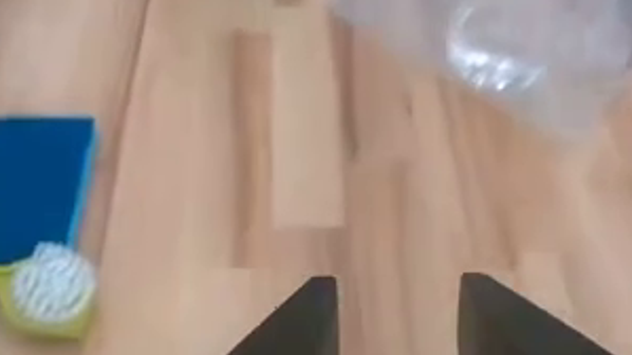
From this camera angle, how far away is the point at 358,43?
49.8cm

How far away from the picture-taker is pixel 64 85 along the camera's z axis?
1.509ft

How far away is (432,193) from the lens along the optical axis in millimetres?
410

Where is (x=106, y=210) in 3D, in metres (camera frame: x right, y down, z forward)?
(-0.119, 0.019, 0.395)

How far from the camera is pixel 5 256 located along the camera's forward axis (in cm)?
35.4

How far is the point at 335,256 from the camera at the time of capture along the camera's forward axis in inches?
14.92

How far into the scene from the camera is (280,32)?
1.646 ft

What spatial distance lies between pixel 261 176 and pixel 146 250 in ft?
0.265

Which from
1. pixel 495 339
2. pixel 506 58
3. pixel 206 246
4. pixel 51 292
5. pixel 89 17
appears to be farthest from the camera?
pixel 89 17

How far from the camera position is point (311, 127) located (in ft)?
1.449

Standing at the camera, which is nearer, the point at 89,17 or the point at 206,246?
the point at 206,246

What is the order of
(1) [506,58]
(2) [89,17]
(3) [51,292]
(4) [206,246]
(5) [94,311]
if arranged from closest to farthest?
1. (3) [51,292]
2. (5) [94,311]
3. (4) [206,246]
4. (1) [506,58]
5. (2) [89,17]

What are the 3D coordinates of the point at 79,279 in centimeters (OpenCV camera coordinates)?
(-11.3, 4.9, 33.0)

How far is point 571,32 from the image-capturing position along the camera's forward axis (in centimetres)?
38.3

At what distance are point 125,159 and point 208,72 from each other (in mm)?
91

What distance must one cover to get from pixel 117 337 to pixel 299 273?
0.322 ft

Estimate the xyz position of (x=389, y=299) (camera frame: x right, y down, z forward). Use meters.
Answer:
(0.040, 0.065, 0.363)

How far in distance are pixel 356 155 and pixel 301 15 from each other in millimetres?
143

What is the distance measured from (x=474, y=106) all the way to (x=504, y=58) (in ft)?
0.144

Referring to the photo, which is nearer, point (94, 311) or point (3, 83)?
point (94, 311)

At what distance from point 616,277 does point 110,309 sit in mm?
275

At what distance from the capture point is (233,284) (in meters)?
0.366

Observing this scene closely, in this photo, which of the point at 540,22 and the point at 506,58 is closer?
the point at 540,22
